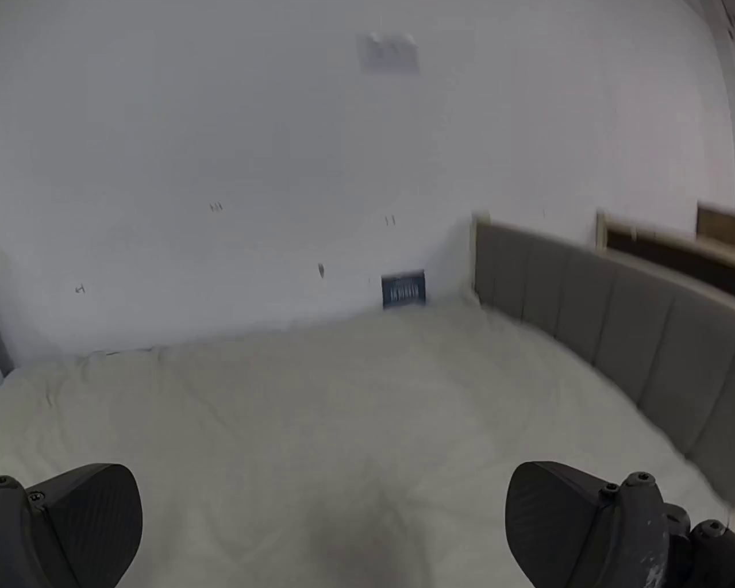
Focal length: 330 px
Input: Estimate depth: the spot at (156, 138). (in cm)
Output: 88.6
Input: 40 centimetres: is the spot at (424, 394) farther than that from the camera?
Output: yes
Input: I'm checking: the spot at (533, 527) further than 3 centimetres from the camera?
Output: yes
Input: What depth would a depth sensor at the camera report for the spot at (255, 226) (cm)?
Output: 107.0
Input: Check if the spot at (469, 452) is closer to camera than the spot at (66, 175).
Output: yes
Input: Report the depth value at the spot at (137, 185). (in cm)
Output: 91.3
